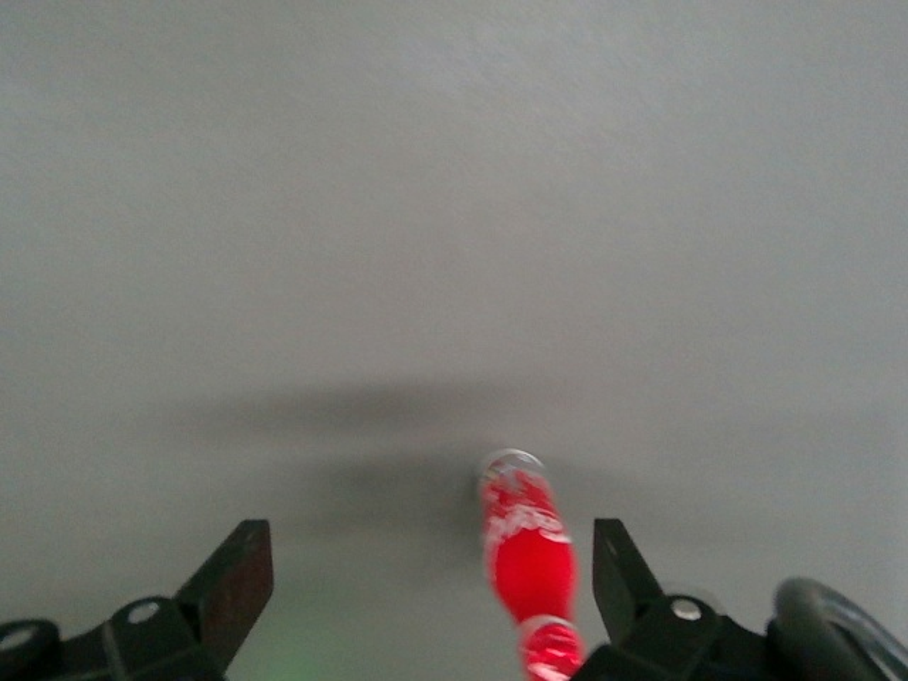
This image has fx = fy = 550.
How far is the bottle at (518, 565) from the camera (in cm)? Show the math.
Physical span ≈ 5.0 cm
Opposite edges: (486, 568), (575, 562)
Span in pixels = √((575 − 486)² + (568 − 562)²) = 89 px
Distance from the camera = focal length × physical span / span in pixels = 550 × 5.0 / 89 = 30.9 cm
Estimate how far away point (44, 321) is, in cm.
38.4
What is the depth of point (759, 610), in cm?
46.0
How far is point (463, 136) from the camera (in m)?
0.37
